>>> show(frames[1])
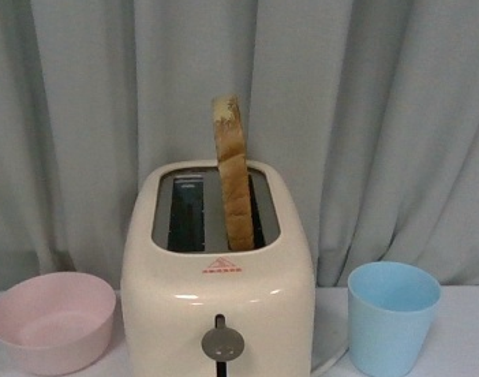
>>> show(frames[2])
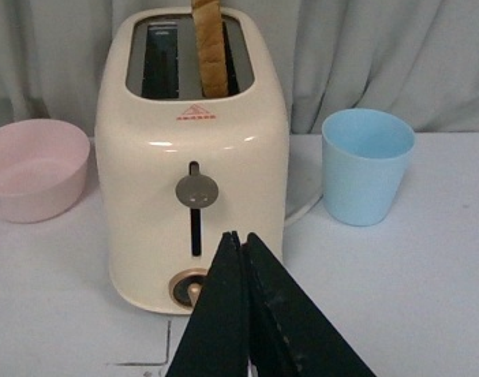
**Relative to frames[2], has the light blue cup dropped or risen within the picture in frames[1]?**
dropped

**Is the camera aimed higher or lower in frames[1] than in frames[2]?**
higher

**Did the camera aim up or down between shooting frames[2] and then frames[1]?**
up

